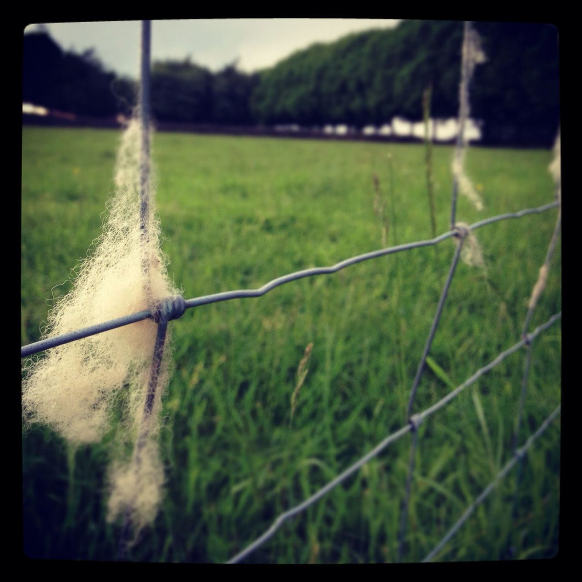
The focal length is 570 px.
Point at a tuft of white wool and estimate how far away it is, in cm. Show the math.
Location: (112, 352)
Endpoints: (109, 515), (132, 119)
Apparent size = sqrt((132 - 109)^2 + (515 - 119)^2) = 397 px
Physical size ≈ 16.0 cm
Depth = focal length * physical size / apparent size = 570 * 16.0 / 397 = 23.0 cm
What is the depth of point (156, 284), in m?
0.224
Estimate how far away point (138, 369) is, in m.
0.243
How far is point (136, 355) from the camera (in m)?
0.237
